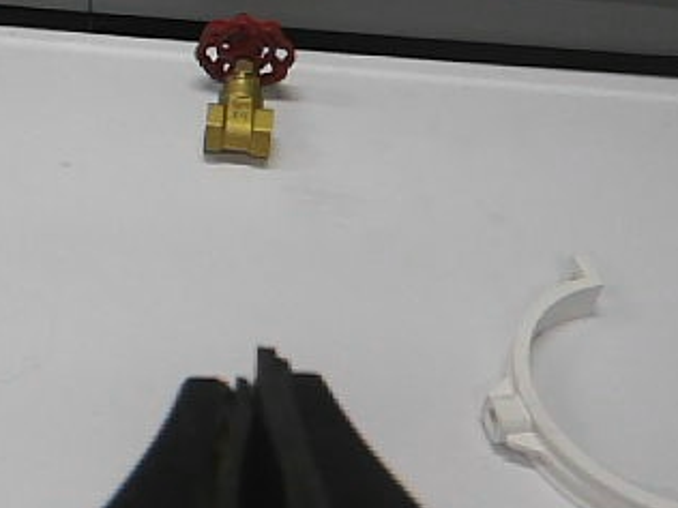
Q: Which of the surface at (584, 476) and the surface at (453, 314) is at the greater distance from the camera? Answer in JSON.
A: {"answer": "surface at (453, 314)"}
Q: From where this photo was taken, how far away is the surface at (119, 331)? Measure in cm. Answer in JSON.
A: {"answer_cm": 43.5}
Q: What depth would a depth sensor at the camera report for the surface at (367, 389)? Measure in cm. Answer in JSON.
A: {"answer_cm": 43.6}
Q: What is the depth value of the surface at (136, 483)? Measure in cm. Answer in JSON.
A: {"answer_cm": 9.5}
